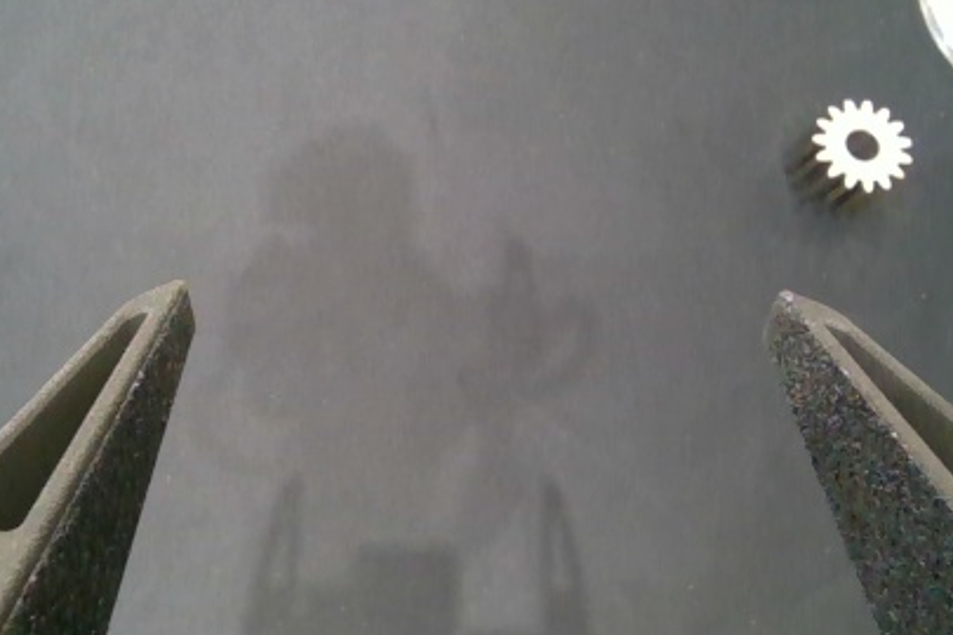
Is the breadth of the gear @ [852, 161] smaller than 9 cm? Yes
